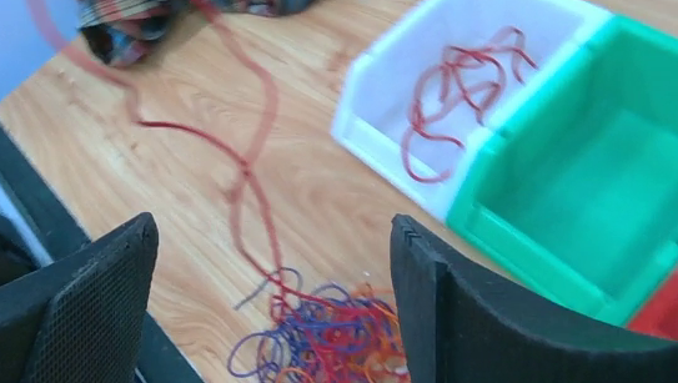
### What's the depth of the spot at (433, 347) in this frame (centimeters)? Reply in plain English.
The z-distance from the camera to the spot at (433, 347) is 11 cm.

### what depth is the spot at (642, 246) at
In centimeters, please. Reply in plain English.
From where the picture was taken, the spot at (642, 246) is about 38 cm away.

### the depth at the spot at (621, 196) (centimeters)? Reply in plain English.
Measured from the camera, the spot at (621, 196) is 39 cm away.

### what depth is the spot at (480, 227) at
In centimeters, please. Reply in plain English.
The camera sees the spot at (480, 227) at a depth of 37 cm.

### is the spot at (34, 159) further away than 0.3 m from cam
Yes.

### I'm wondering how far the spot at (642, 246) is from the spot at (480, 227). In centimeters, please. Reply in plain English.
The segment joining the spot at (480, 227) and the spot at (642, 246) has a length of 11 cm.

